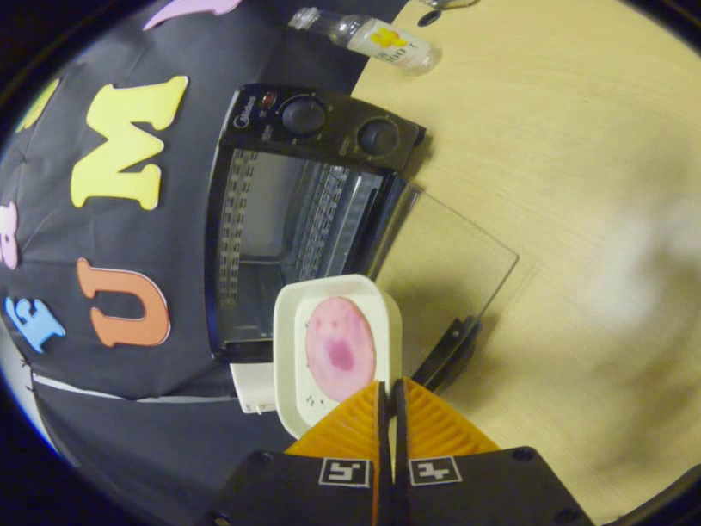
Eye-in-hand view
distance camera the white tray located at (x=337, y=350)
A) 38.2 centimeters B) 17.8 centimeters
B)
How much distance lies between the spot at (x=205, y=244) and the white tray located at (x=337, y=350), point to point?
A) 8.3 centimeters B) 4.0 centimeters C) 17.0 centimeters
C)
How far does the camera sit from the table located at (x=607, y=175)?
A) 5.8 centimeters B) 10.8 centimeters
B)
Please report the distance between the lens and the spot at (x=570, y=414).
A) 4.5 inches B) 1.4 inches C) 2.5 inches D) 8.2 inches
A)
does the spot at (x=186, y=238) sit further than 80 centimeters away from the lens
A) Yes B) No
B)
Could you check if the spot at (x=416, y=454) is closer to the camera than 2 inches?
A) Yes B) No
B)
